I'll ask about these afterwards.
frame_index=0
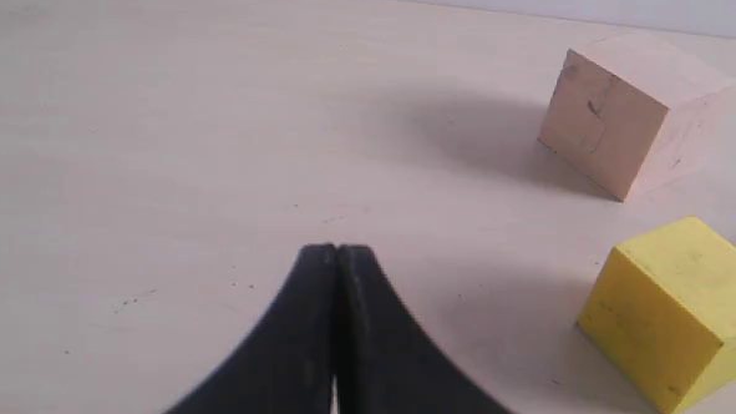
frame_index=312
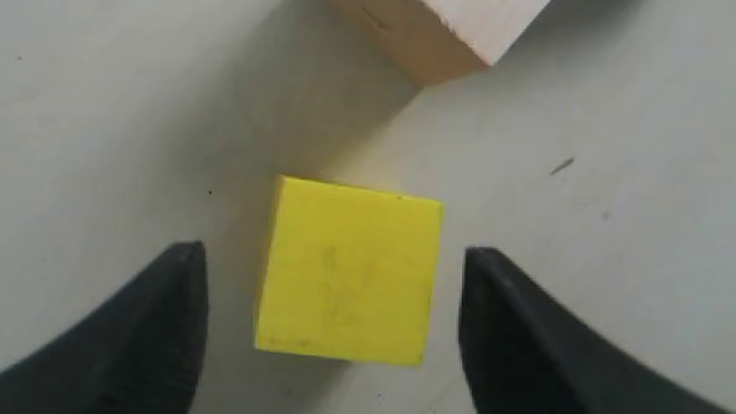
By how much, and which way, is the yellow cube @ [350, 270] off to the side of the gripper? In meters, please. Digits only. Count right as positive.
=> 0.004
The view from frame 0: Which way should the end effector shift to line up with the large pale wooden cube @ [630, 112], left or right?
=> right
